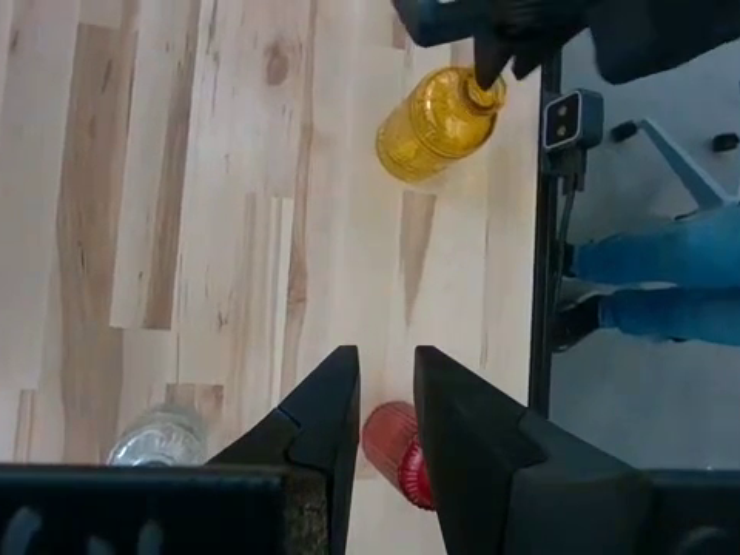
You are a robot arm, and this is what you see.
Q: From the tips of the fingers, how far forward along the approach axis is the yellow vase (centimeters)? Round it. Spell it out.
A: Twenty-six centimetres.
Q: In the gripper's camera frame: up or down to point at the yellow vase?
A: Up.
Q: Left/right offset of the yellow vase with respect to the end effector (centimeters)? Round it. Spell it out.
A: Right: five centimetres.
